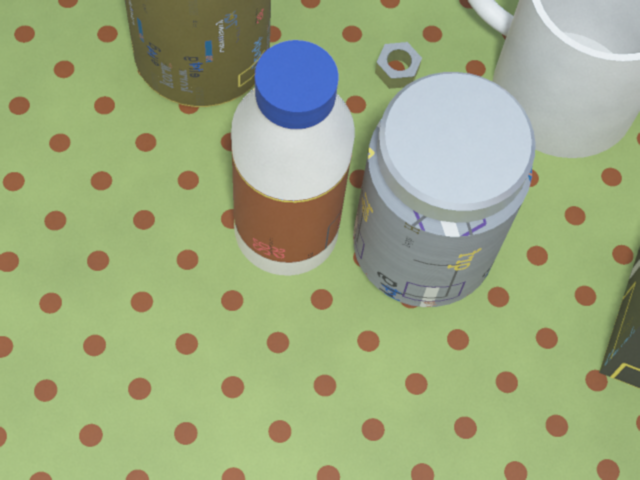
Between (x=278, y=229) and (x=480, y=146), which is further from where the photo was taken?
(x=278, y=229)

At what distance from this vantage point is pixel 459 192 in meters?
0.454

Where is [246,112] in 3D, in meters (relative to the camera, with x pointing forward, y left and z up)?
(0.461, 0.028, 0.048)

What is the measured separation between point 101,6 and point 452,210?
24.0cm

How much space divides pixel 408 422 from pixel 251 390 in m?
0.069

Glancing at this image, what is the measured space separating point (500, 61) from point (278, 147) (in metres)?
0.167

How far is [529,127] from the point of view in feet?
1.533

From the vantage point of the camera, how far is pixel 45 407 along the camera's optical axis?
519mm

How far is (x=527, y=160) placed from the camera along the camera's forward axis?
46.1 cm

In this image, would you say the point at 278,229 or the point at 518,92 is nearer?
the point at 278,229

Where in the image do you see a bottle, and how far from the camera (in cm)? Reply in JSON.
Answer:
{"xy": [291, 160], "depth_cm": 45.6}

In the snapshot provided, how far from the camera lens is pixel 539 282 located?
555 mm

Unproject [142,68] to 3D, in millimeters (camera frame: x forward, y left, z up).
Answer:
(570, 83, 80)

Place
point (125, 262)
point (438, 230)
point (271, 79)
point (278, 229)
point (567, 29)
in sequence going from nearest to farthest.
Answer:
point (271, 79)
point (438, 230)
point (278, 229)
point (125, 262)
point (567, 29)

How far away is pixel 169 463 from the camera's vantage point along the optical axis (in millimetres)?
513

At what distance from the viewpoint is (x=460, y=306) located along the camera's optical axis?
0.548m

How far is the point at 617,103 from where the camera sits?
536 mm

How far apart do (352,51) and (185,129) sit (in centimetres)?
9.2
